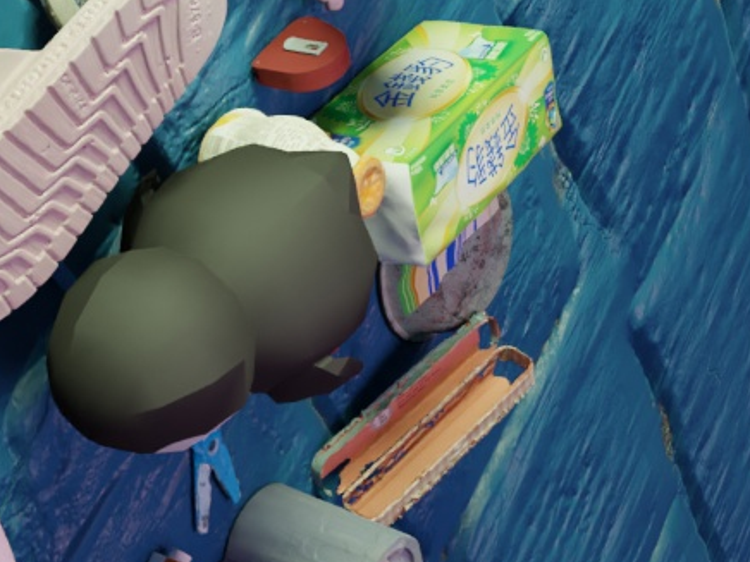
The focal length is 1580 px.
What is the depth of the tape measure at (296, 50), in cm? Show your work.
Opposite edges: (252, 62), (351, 62)
Physical span ≈ 6.0 cm
Apparent span = 351 - 252 = 99 px
Depth = focal length × physical span / apparent span = 1580 × 6.0 / 99 = 95.8 cm
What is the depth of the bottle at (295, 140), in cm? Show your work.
Opposite edges: (206, 130), (384, 191)
Physical span ≈ 10.9 cm
Apparent span = √((384 - 206)² + (191 - 130)²) = 188 px
Depth = focal length × physical span / apparent span = 1580 × 10.9 / 188 = 91.6 cm
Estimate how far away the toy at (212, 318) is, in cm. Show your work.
Opposite edges: (63, 297), (371, 297)
Physical span ≈ 15.9 cm
Apparent span = 371 - 63 = 308 px
Depth = focal length × physical span / apparent span = 1580 × 15.9 / 308 = 81.6 cm
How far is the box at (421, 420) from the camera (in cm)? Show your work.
Opposite edges: (337, 504), (510, 345)
Physical span ≈ 16.7 cm
Apparent span = √((510 - 337)² + (504 - 345)²) = 235 px
Depth = focal length × physical span / apparent span = 1580 × 16.7 / 235 = 112.3 cm
